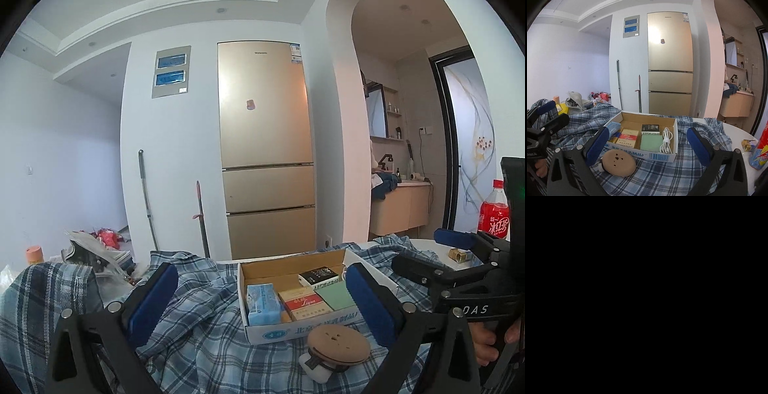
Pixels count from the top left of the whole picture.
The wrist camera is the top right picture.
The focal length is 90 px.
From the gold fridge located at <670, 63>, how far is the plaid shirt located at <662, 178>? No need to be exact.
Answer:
approx. 102 centimetres
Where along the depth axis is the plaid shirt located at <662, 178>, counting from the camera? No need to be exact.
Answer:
approx. 15 centimetres
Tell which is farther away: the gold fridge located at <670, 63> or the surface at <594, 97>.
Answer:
the surface at <594, 97>
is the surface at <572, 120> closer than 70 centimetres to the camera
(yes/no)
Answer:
yes
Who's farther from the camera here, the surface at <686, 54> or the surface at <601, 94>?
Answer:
the surface at <601, 94>
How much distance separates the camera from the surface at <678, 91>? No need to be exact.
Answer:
approx. 102 centimetres
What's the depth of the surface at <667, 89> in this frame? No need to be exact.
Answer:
approx. 105 centimetres
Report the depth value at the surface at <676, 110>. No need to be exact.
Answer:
approx. 109 centimetres
